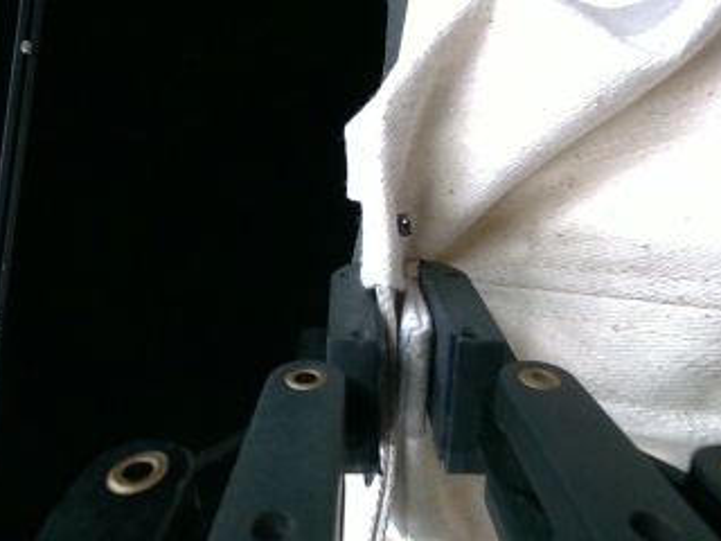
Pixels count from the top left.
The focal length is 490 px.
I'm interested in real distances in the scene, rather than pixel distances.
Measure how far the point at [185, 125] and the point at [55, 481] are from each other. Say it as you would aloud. Eighty-four centimetres
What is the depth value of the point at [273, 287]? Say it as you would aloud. One hundred twenty-one centimetres
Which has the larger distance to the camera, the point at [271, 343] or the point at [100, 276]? The point at [271, 343]
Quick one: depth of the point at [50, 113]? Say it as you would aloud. Ninety-six centimetres
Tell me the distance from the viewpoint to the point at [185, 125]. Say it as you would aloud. One hundred seven centimetres
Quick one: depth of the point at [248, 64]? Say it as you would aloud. One hundred eleven centimetres
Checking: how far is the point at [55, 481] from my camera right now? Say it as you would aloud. One hundred six centimetres
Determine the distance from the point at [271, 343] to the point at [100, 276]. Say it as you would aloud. Forty-two centimetres
